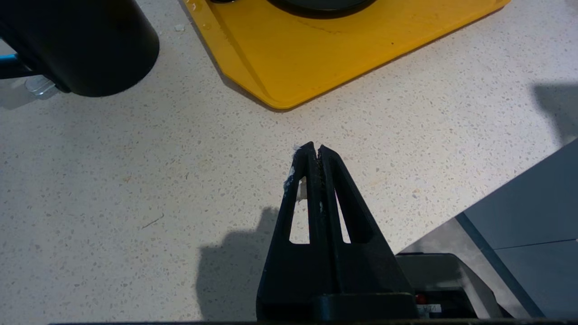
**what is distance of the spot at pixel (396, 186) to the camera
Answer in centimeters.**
31.7

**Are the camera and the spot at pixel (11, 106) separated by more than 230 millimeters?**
yes

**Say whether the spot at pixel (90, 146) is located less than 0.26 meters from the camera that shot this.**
no

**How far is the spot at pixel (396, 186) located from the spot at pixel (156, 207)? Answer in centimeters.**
26.0

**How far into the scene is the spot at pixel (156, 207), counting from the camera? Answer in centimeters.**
31.4

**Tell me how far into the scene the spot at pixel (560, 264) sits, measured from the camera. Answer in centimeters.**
76.6

